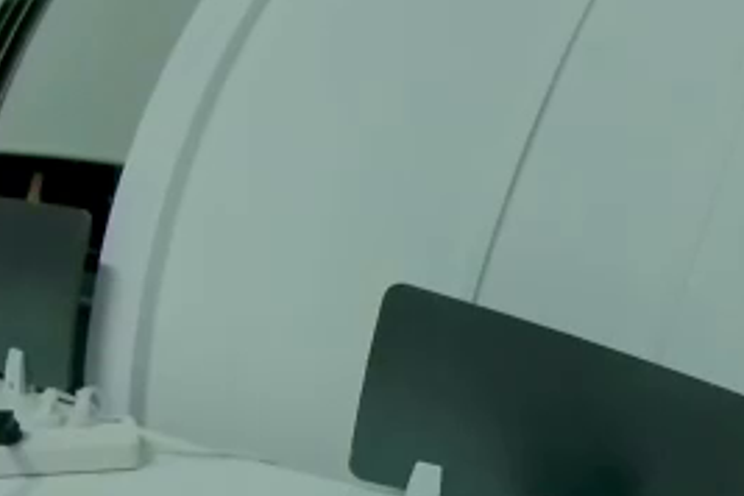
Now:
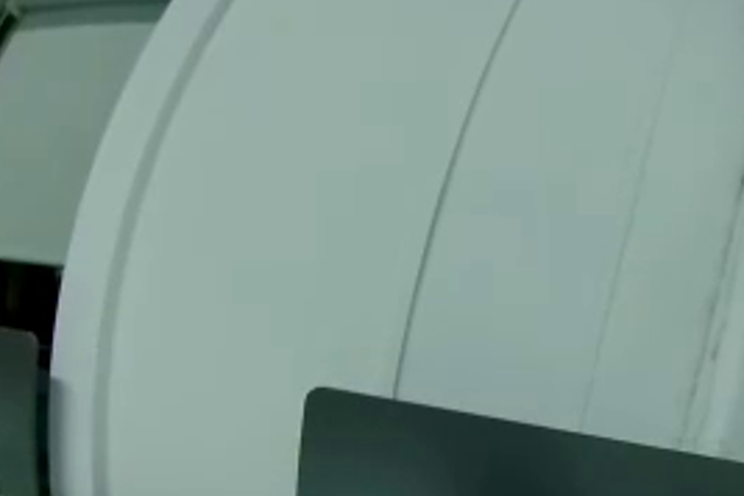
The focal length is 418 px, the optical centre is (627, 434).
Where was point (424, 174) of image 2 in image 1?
[524, 92]
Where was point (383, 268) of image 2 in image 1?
[472, 181]
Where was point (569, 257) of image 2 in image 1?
[662, 194]
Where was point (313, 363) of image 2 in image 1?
[387, 273]
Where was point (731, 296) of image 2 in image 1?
out of view
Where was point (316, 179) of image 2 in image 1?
[410, 85]
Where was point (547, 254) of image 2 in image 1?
[641, 188]
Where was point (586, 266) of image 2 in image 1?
[678, 204]
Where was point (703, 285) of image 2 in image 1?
out of view
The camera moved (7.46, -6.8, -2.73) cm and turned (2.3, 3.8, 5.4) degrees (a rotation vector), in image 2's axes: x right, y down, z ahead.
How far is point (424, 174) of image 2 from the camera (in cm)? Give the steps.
Match in image 1: (524, 92)
Lens distortion: too large to triangulate
Estimated depth ≈ 53.5 cm
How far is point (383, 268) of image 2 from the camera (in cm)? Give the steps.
Match in image 1: (472, 181)
Lens distortion: too large to triangulate
Estimated depth ≈ 53.9 cm
